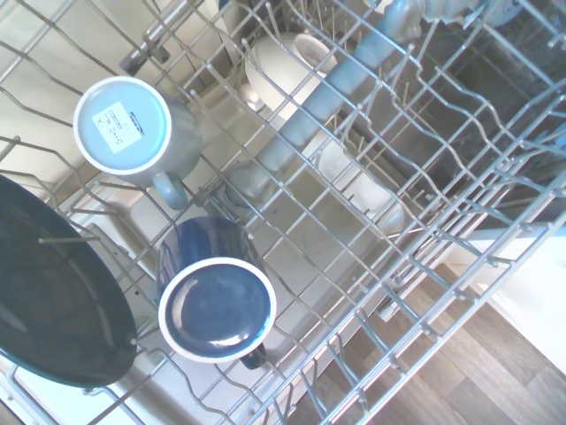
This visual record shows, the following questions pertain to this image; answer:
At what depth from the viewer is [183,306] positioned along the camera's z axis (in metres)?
0.376

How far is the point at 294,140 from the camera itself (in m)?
0.484

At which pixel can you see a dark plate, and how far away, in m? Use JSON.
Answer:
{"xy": [52, 301], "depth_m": 0.416}

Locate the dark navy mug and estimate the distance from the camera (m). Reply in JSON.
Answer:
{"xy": [214, 305], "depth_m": 0.383}

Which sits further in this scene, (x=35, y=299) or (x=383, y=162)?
(x=383, y=162)

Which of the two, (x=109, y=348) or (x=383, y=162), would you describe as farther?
(x=383, y=162)

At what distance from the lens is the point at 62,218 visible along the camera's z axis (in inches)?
19.26

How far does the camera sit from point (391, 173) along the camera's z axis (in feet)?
2.826

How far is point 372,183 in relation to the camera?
0.804 meters

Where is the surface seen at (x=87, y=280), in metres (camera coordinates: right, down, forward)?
(-0.176, 0.056, 0.464)

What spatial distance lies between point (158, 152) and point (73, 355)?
0.533 ft

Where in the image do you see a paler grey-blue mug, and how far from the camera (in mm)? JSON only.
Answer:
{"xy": [125, 128], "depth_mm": 416}

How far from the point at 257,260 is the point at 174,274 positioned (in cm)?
6.5

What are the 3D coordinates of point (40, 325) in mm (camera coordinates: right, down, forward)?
(-181, 79, 386)

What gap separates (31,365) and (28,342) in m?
0.022

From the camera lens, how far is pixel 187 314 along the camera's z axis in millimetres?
379

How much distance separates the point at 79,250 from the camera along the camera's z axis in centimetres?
47.9

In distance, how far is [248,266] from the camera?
14.67 inches

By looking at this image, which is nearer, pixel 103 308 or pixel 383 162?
pixel 103 308

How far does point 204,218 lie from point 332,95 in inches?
6.32
